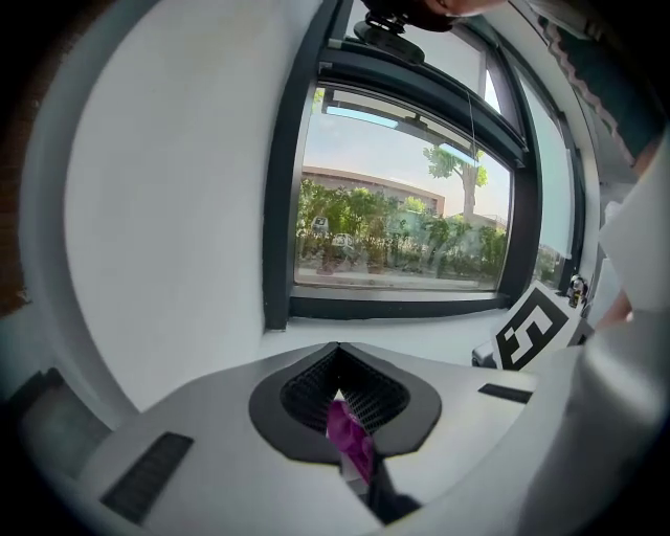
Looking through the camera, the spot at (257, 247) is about 23.3 cm away.
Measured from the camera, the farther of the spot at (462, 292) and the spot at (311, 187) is the spot at (462, 292).
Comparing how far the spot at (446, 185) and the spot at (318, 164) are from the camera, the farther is the spot at (446, 185).
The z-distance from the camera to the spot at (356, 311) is 36.9 cm.
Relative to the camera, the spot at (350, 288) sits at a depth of 43.4 cm.
